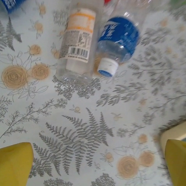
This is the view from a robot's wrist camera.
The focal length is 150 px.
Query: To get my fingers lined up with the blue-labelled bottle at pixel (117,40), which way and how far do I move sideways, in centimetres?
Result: Right 3.1 centimetres
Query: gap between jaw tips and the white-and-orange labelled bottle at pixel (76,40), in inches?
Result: 6.7 inches
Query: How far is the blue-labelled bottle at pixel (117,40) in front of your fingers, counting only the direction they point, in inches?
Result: 6.8 inches
